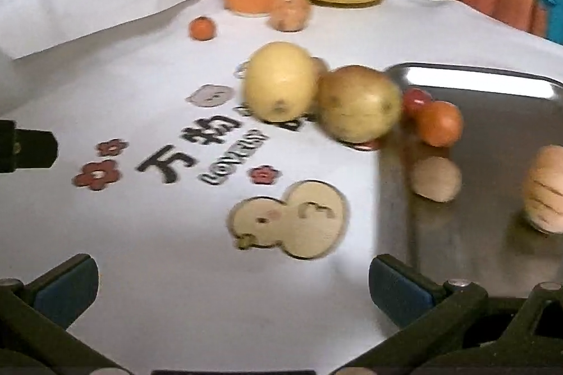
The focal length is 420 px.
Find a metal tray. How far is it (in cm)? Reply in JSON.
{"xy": [508, 101], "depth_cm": 31.5}
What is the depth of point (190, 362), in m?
0.16
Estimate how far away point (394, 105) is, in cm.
25.0
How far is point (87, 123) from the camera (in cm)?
30.9
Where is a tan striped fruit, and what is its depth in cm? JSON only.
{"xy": [556, 190], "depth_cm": 17.2}
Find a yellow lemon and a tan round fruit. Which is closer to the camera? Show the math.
Yellow lemon: pixel (279, 82), depth ~ 27.5 cm
Tan round fruit: pixel (291, 12), depth ~ 44.3 cm
Comparison: 27.5 < 44.3
Closer: yellow lemon
